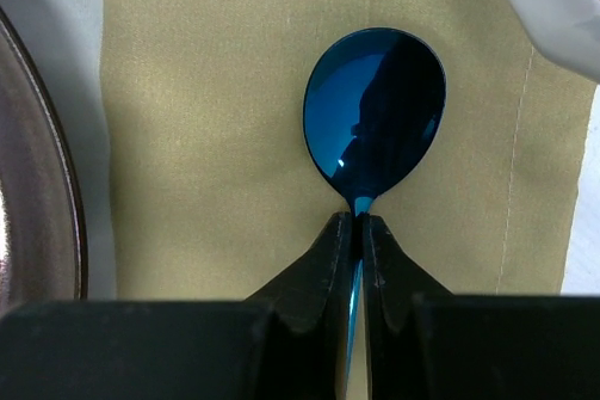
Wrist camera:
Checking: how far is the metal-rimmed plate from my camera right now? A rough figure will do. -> 11 cm
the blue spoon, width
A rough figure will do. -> 4 cm
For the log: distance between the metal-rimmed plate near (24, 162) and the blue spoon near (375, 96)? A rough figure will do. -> 9 cm
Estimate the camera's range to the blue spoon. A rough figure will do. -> 13 cm
